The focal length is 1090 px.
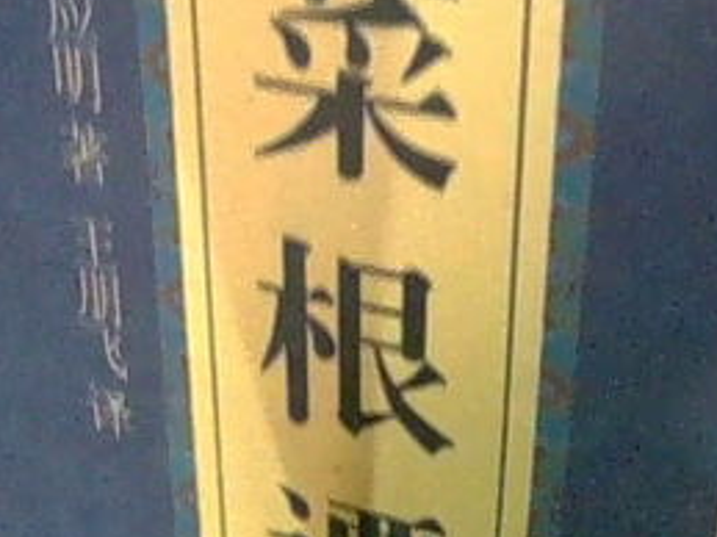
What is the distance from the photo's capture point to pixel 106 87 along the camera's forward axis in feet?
0.294

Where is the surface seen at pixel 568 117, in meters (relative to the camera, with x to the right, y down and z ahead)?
(0.014, -0.010, 0.070)

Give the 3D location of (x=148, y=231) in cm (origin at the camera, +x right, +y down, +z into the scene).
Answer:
(-1.7, -0.3, 9.3)

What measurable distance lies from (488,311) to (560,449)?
0.47 inches

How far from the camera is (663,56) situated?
66mm

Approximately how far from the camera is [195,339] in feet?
0.311

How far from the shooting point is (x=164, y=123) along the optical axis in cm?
8.7

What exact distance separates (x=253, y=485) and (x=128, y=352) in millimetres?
16

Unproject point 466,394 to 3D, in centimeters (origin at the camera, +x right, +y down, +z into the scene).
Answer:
(0.8, 0.9, 8.3)

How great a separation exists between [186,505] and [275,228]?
1.24 inches

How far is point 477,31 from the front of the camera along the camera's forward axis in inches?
2.80

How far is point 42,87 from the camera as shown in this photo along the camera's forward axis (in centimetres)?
9.4

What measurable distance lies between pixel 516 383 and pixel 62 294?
0.144 ft

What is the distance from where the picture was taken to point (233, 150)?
0.085 metres

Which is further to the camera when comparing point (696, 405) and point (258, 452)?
point (258, 452)

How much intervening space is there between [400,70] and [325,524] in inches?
1.62

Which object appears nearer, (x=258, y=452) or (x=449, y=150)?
(x=449, y=150)

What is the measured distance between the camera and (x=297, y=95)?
0.080 metres

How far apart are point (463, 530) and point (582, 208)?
3.0 centimetres

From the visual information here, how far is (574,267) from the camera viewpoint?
0.075 meters
